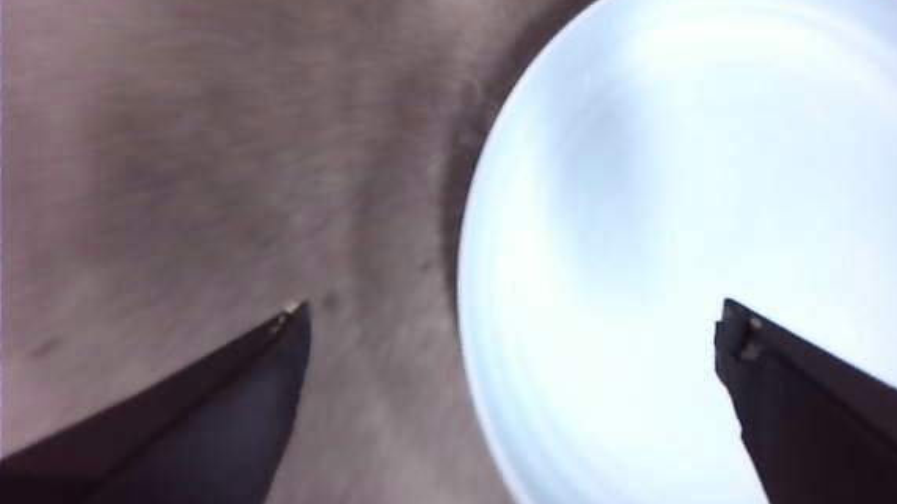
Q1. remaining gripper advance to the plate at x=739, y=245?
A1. ~96 millimetres

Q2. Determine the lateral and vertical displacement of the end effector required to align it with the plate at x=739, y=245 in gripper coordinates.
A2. 73 millimetres to the right and 30 millimetres down

